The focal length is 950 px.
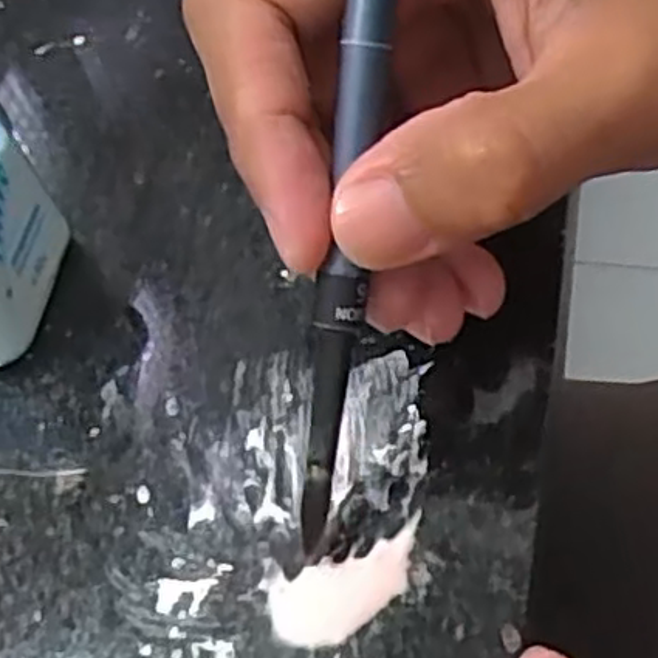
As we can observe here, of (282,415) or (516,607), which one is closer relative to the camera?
(516,607)

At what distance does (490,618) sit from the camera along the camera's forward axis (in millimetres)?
160

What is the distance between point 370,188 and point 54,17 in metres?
0.162

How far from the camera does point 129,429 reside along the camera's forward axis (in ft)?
0.631

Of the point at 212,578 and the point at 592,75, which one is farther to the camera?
the point at 212,578

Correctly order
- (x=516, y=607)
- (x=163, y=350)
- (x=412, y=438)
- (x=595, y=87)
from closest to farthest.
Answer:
(x=595, y=87) → (x=516, y=607) → (x=412, y=438) → (x=163, y=350)

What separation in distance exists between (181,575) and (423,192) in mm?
82

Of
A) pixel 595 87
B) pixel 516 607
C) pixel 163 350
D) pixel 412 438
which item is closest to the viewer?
pixel 595 87

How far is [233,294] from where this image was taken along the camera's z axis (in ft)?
0.679

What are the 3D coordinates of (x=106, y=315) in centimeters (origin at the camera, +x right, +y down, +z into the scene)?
(-4.7, -0.3, 20.8)

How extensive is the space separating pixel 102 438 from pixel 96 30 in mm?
126

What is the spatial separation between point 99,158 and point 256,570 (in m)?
0.115

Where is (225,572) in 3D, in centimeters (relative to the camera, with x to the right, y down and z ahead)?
(-1.8, 4.3, 17.2)

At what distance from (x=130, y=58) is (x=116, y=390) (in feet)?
0.338

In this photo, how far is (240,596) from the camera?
6.66 inches

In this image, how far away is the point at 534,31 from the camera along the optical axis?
0.506 feet

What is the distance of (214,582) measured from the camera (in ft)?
0.563

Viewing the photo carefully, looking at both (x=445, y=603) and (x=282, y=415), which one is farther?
(x=282, y=415)

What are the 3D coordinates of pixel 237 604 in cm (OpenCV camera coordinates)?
(-1.5, 4.7, 16.9)

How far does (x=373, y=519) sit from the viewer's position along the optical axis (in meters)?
0.172

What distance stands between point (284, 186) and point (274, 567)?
6.8 centimetres

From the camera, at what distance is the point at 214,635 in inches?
6.56

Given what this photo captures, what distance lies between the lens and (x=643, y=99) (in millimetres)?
140
